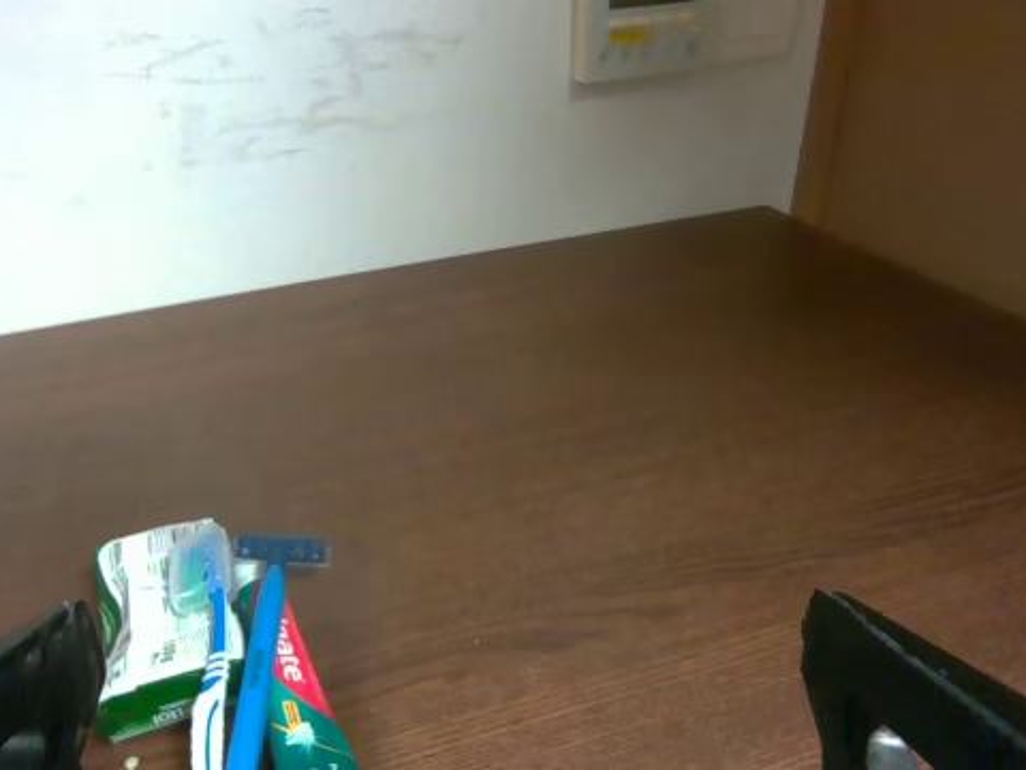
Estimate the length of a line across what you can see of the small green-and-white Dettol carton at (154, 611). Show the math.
Real size ≈ 8.6 cm
Edges: (154, 529), (154, 728)
Size in the image = 728 − 529 = 199 px
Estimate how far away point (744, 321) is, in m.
0.51
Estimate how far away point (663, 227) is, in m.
0.68
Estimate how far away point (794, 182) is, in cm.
71.6
